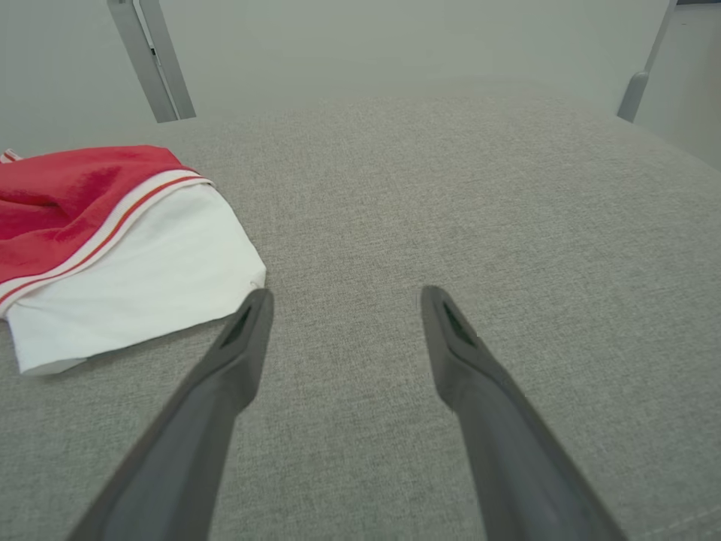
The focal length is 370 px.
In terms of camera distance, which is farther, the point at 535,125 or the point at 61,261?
the point at 535,125

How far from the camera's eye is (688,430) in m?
0.164

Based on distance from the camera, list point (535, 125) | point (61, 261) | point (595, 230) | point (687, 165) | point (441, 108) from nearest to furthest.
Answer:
point (61, 261) → point (595, 230) → point (687, 165) → point (535, 125) → point (441, 108)

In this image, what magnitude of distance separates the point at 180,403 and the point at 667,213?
306mm

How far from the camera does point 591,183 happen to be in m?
0.275

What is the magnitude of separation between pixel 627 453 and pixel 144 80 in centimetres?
81.6

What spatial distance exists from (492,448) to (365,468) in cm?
10.1

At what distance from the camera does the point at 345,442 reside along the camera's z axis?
15.7cm

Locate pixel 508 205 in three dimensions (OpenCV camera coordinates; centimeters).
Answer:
(9.9, -4.3, 25.5)

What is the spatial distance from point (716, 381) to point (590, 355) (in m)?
0.057

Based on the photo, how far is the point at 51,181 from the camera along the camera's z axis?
0.228 metres

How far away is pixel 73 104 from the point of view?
63.1 cm

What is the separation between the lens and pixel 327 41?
668 millimetres

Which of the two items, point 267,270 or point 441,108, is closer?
point 267,270

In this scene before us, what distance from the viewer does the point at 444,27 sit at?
0.698 meters

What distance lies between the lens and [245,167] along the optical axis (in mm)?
299

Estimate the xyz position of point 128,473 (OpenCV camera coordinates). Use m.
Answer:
(-0.037, 0.032, 0.055)

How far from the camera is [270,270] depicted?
0.706 ft

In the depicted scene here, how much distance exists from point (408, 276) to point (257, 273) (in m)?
0.085

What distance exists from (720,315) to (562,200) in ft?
0.348

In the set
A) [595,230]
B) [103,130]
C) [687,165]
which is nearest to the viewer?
[595,230]

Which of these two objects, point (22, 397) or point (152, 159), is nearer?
point (22, 397)

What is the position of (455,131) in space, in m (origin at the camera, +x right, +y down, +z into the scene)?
(0.085, -0.125, 0.338)
